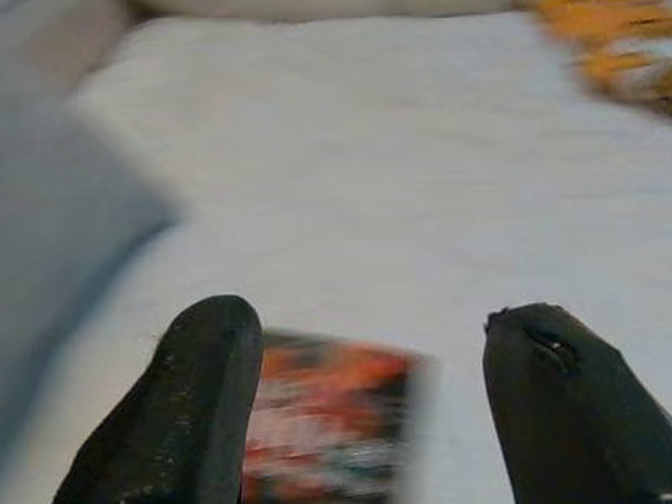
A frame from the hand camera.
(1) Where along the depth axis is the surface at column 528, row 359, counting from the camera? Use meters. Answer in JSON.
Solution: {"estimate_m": 0.083}
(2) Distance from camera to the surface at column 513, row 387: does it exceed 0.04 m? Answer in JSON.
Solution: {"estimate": true}
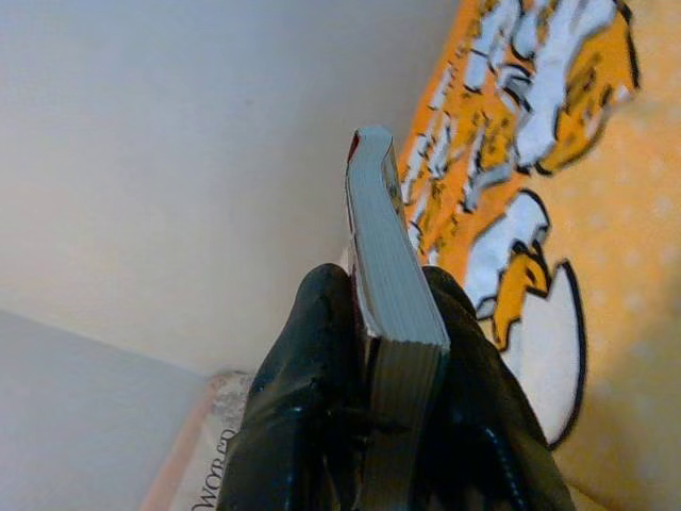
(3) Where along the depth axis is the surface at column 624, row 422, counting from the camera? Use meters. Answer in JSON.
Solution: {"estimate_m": 0.195}
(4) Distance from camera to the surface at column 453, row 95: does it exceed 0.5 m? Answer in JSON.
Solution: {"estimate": true}
